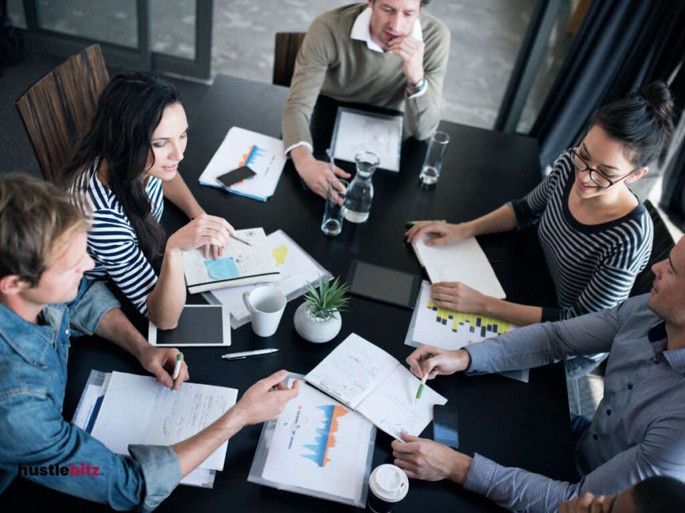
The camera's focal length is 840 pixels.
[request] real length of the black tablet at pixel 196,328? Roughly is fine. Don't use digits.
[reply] Eighteen centimetres.
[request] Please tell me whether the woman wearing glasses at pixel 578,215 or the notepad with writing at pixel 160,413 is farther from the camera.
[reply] The woman wearing glasses.
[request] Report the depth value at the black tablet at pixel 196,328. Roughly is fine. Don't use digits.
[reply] One hundred seventy-nine centimetres.
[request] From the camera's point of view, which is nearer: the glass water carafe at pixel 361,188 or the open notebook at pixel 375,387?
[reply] The open notebook.
